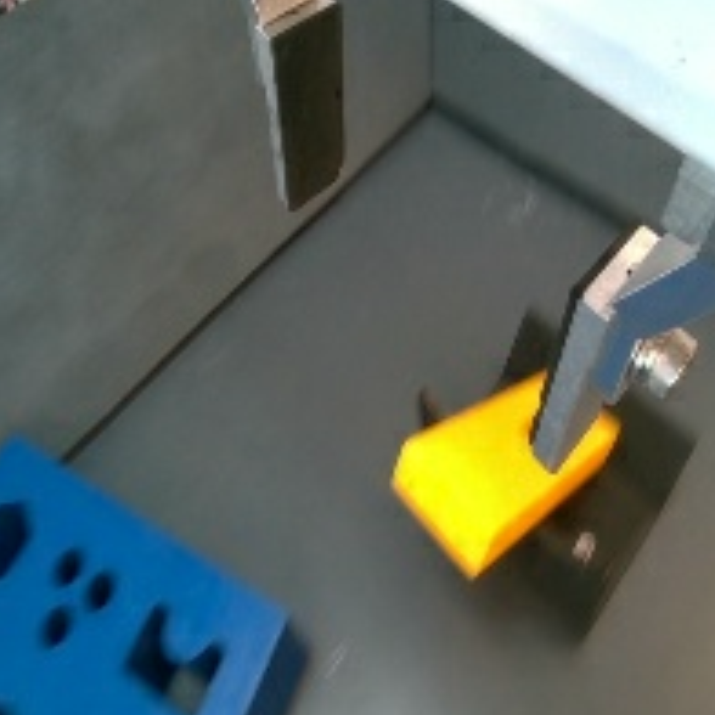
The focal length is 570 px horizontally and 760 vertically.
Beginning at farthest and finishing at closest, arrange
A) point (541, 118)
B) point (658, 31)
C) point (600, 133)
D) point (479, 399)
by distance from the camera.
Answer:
1. point (541, 118)
2. point (600, 133)
3. point (479, 399)
4. point (658, 31)

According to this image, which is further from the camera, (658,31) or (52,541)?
(52,541)

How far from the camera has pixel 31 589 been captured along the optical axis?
33.3 cm

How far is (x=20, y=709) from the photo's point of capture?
0.986 ft

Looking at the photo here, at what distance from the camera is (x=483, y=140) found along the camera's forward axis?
0.52 m

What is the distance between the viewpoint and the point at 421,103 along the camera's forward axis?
545 mm

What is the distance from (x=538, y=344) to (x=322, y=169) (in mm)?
255

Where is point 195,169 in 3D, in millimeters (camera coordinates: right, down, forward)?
(-128, -111, 467)

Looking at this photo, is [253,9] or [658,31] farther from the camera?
[253,9]

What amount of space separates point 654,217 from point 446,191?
0.548 feet

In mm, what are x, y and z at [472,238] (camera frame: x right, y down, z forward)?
(94, -72, 468)

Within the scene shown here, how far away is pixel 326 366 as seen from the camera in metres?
0.43

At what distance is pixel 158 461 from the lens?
422 millimetres

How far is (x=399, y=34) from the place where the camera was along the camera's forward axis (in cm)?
53.6

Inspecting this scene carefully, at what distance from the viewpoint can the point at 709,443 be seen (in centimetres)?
35.0

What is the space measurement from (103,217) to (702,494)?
439 mm

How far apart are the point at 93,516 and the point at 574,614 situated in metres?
0.28

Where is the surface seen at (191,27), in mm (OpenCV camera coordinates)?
(-130, -194, 466)

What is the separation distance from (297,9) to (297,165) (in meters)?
0.03

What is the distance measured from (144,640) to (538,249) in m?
0.35

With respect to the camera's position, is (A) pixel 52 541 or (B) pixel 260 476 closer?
(A) pixel 52 541

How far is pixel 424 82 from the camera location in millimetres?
546

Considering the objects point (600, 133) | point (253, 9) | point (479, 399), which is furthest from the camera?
point (600, 133)
